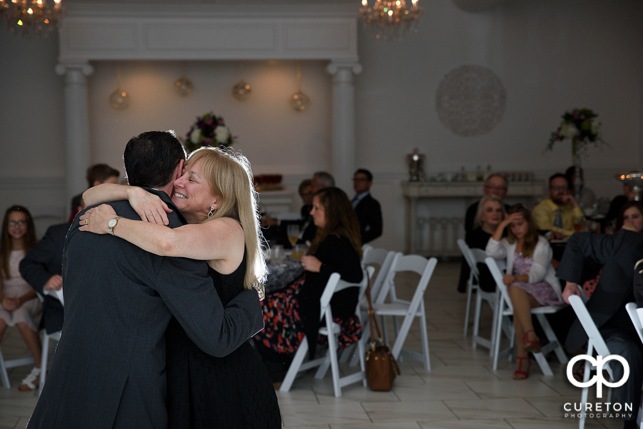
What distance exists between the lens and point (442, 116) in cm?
934

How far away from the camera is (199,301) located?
165cm

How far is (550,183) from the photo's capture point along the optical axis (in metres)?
6.16

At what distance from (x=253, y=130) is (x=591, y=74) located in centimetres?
529

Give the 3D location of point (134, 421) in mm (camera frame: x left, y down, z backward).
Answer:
(496, 548, -1623)

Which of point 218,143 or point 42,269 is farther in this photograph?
point 218,143

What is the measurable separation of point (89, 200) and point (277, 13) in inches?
275

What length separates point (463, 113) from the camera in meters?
9.36

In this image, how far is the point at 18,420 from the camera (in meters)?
3.48

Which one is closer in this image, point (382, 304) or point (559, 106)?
point (382, 304)

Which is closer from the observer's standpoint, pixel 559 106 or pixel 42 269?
pixel 42 269

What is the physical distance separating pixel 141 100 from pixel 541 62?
6047 mm

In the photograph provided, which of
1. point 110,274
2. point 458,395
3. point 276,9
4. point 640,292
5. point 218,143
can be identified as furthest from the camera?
point 276,9

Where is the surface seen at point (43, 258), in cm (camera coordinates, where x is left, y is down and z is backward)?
(181, 29, -398)

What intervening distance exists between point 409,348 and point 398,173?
475 centimetres

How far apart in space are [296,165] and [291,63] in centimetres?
152

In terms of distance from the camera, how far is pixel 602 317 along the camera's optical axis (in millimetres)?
3414

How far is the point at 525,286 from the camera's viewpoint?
4.39m

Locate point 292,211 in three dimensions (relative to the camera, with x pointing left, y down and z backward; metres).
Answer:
(0.42, -0.04, -8.73)

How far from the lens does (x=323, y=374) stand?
4.23m

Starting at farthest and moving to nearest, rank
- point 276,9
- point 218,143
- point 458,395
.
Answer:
point 276,9 → point 218,143 → point 458,395

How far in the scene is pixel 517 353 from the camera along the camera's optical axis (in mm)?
4297

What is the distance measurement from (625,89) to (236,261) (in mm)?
9478
